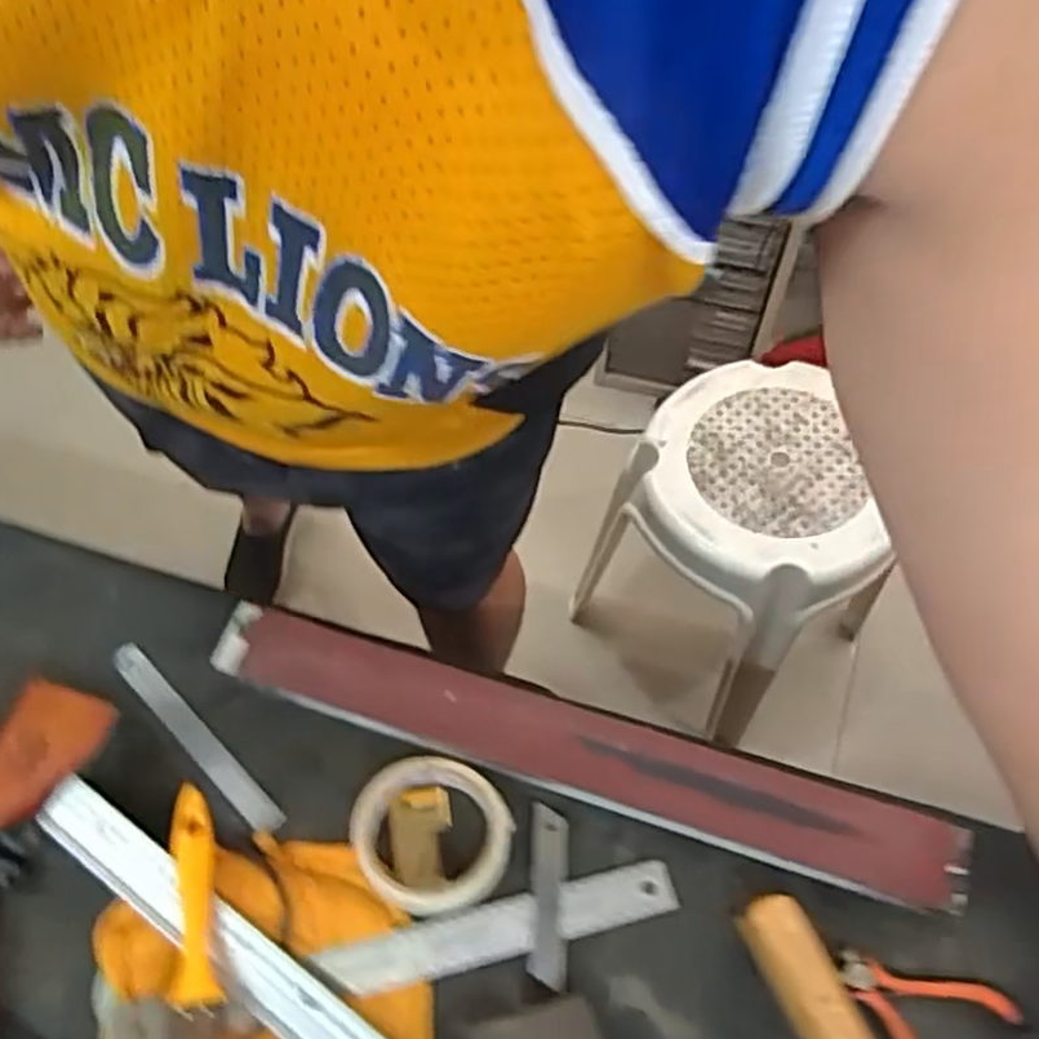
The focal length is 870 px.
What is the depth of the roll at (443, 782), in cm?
54.2
